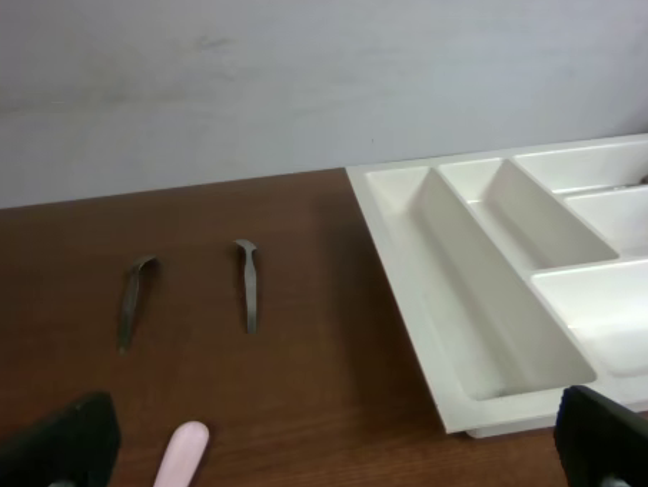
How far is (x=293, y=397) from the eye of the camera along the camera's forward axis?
1.008 ft

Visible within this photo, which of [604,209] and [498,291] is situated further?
[604,209]

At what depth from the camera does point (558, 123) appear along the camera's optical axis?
63.2 cm

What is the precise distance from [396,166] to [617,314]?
254 millimetres

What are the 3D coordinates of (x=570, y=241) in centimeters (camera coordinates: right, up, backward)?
(20.8, 0.2, -38.3)

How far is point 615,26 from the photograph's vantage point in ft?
1.898

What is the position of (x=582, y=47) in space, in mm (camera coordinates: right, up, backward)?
(335, 253, -586)

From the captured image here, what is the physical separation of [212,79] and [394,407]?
0.434 meters

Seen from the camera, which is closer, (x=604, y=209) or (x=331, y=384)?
(x=331, y=384)

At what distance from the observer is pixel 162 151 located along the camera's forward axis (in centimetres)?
58.8

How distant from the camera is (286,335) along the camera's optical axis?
357 mm

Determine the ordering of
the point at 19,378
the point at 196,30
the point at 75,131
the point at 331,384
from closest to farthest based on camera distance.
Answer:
the point at 331,384 < the point at 19,378 < the point at 196,30 < the point at 75,131

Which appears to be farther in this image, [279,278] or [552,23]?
[552,23]

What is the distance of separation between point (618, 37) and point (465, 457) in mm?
590

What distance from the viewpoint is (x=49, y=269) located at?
46.6 centimetres

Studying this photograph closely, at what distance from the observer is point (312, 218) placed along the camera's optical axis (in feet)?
1.674

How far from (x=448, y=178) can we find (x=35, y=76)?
0.475 metres

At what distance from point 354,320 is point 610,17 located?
1.728ft

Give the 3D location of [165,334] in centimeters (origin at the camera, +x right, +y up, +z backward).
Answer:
(-12.5, -7.2, -37.1)

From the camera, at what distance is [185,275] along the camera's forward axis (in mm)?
439

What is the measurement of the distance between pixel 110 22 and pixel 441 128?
412 mm

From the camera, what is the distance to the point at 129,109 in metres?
0.560

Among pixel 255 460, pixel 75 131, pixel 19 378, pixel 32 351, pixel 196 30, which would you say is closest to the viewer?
pixel 255 460
